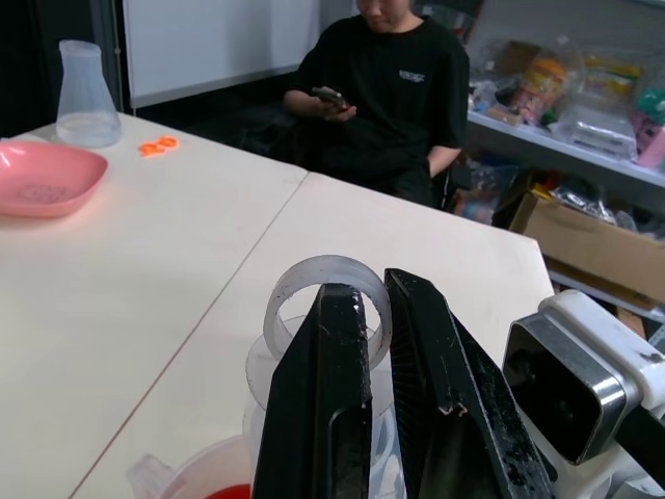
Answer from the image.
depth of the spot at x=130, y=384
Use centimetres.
32.2 cm

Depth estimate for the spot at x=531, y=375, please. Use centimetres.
14.8 cm

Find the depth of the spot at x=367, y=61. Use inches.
43.9 in

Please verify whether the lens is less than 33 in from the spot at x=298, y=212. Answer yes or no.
yes

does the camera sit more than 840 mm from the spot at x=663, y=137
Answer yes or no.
yes

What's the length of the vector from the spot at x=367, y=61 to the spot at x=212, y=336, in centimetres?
97.0 cm

